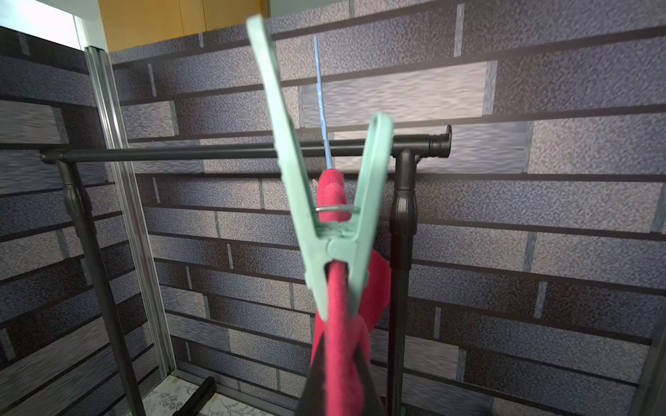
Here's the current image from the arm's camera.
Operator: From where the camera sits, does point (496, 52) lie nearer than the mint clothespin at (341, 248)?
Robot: no
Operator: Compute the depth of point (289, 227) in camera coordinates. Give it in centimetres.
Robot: 58.0 centimetres
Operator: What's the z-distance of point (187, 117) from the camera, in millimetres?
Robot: 594 millimetres
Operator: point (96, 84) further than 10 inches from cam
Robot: yes
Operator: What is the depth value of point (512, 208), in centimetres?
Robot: 42.4 centimetres
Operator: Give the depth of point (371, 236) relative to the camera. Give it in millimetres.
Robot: 78 millimetres
